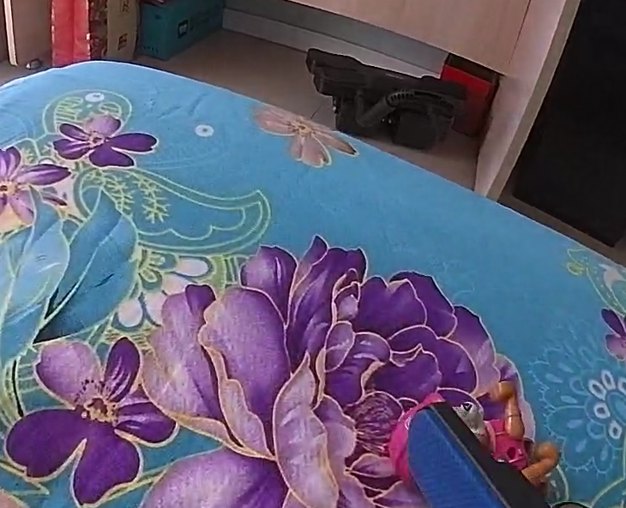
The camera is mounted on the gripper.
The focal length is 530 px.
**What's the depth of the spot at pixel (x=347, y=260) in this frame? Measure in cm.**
29.5 centimetres

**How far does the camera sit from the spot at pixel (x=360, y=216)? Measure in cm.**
32.5 centimetres

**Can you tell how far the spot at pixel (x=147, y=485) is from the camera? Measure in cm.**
17.7 centimetres

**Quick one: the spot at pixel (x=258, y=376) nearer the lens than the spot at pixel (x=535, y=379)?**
Yes

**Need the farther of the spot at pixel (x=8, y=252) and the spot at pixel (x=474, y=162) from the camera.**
The spot at pixel (x=474, y=162)

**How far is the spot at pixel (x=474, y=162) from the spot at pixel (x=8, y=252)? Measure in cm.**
119.2 centimetres

